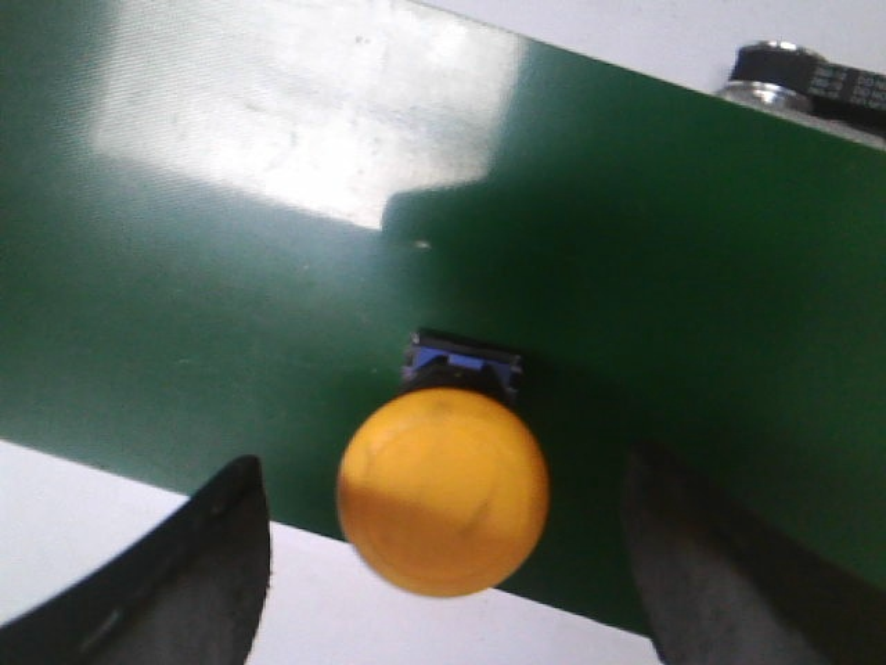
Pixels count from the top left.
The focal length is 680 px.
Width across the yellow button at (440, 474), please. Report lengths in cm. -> My estimate is 3.7 cm.
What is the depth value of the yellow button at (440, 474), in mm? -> 117 mm from the camera.
